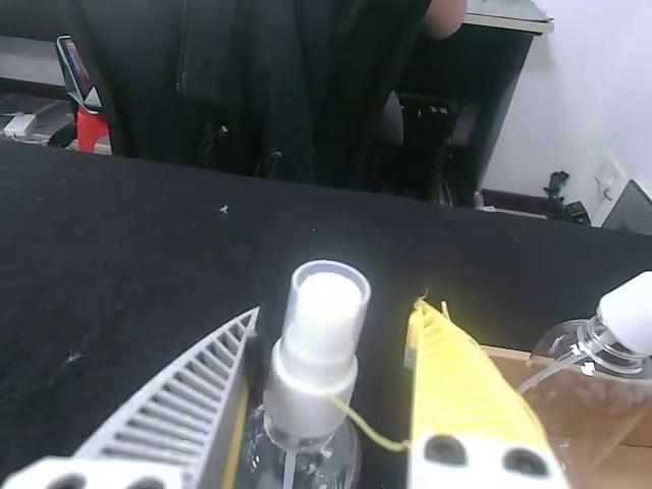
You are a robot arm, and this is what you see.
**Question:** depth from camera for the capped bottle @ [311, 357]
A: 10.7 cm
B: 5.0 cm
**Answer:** A

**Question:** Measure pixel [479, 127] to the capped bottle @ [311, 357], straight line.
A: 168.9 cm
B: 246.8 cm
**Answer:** A

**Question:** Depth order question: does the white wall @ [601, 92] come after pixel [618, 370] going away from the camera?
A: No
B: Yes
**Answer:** B

